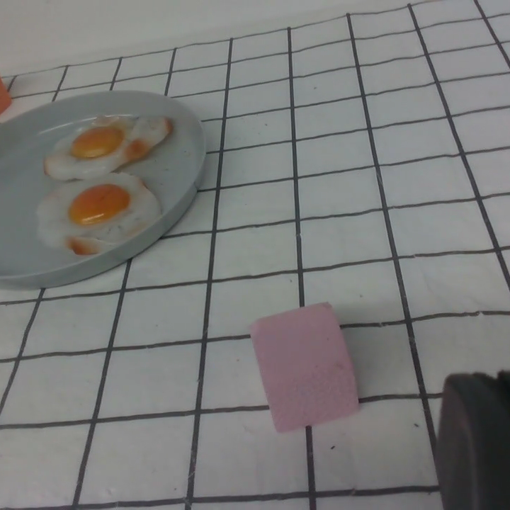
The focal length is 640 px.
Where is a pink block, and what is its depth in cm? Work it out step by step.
Location: (296, 337)
Edges: (291, 311), (320, 422)
Size in pixels = √((320 − 291)² + (422 − 311)²) = 115 px
True size ≈ 4.7 cm
Distance from the camera = focal length × true size / size in pixels = 640 × 4.7 / 115 = 26.2 cm
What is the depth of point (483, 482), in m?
0.083
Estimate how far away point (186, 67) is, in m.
0.519
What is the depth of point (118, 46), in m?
0.567
